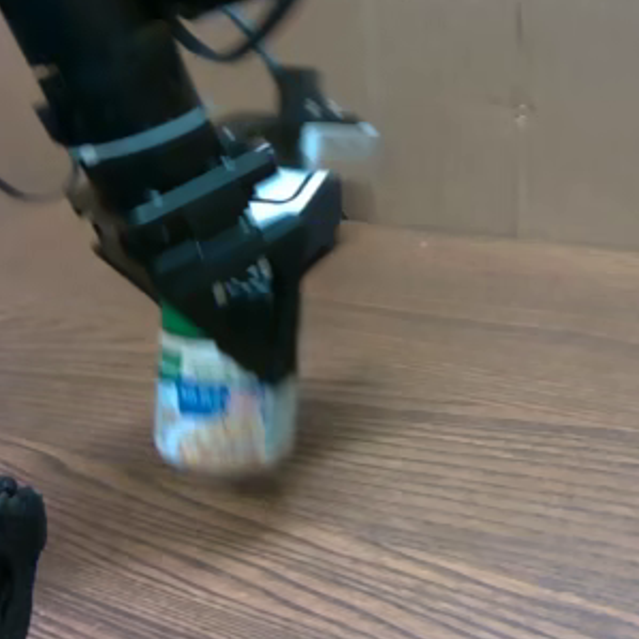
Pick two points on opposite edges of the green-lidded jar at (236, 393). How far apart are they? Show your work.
Real span ≈ 6.3 cm
Endpoints: (156, 389), (295, 397)
Apparent span = √((295 − 156)² + (397 − 389)²) = 139 px
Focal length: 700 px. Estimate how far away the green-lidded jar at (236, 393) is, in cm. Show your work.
Depth = focal length × real span ÷ apparent span = 700 × 6.3 ÷ 139 = 31.7 cm
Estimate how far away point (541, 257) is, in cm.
60.7
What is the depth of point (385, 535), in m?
0.333
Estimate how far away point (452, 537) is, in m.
0.330
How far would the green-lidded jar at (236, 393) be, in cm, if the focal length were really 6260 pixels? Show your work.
Depth = focal length × real span ÷ apparent span = 6260 × 6.3 ÷ 139 = 283.7 cm
